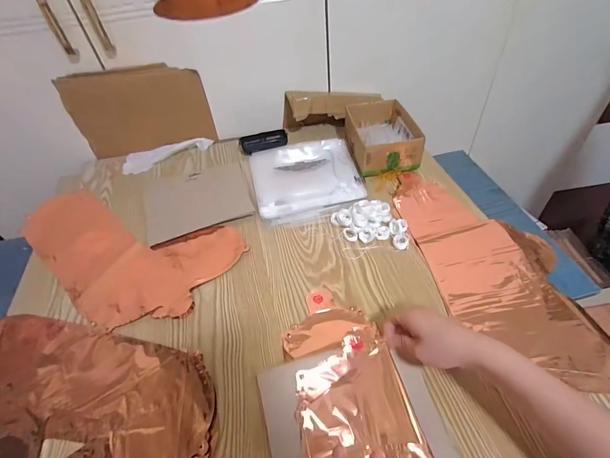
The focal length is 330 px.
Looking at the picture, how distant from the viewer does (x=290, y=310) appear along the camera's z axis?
0.479 m

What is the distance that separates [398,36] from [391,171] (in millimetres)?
476

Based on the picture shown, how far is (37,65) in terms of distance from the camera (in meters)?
0.989

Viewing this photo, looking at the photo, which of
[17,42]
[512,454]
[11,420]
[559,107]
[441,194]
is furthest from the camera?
[559,107]

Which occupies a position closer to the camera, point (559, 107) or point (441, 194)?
point (441, 194)

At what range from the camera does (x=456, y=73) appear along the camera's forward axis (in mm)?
934

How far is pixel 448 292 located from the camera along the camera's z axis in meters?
0.467

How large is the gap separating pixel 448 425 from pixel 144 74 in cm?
82.6

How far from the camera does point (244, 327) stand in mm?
469

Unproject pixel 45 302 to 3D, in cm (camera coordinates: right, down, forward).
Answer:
(-40.7, 11.7, 52.8)

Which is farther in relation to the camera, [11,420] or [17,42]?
[17,42]

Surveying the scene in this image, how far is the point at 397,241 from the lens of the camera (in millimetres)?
542

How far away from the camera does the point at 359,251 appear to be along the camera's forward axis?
54.4cm

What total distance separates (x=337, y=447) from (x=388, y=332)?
13.9 centimetres

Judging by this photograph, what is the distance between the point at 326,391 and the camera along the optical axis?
372 millimetres

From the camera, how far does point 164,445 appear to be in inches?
14.43

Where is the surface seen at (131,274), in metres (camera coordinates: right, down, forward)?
(-0.286, 0.077, 0.549)

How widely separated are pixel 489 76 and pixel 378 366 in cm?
89.9

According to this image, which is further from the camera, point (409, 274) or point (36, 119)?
point (36, 119)

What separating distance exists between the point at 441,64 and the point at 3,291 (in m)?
1.149

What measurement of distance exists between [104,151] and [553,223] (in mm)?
1536

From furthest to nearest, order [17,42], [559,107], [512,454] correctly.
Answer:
1. [559,107]
2. [17,42]
3. [512,454]

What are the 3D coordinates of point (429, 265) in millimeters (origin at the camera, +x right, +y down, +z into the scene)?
(197, 58, 508)
